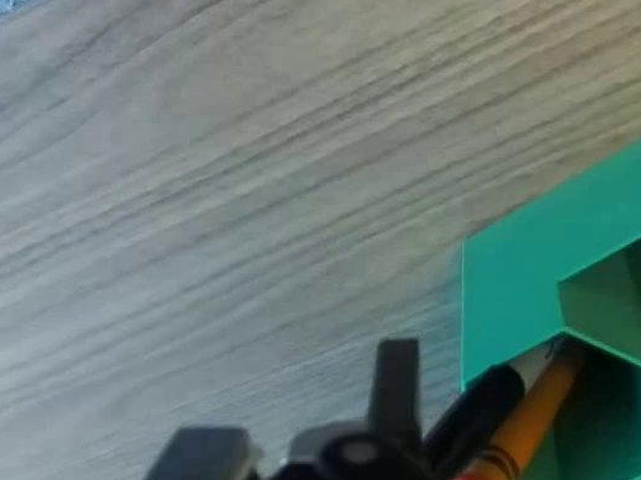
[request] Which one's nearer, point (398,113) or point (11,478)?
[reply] point (398,113)
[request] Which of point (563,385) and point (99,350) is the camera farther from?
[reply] point (99,350)
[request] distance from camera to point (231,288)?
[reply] 32.3 cm
